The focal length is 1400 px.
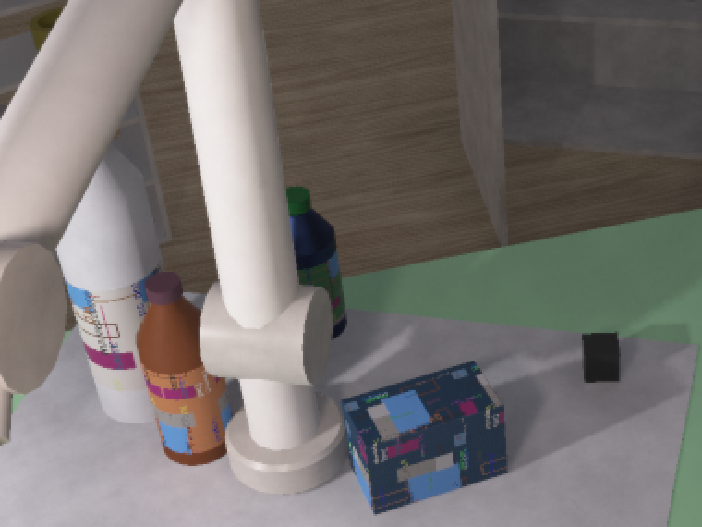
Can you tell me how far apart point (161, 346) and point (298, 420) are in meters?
0.132

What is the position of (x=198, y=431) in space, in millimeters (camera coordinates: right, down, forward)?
(-134, 148, 1224)

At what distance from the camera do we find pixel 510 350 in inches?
52.34

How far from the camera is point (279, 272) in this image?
110.4cm

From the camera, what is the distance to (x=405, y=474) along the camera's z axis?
1157 millimetres

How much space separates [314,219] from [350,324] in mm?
131

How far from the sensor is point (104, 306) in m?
1.221

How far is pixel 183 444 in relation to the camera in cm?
123.2

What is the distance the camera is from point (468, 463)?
1.173 metres

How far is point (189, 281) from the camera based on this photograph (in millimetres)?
2908

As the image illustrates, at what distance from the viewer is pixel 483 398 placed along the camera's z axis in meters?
1.160

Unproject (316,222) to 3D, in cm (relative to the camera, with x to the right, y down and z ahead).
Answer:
(-3.2, -3.8, 131.4)

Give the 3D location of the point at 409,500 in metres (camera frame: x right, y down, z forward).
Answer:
(0.049, 0.200, 1.175)

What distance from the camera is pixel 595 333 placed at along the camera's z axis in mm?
1285
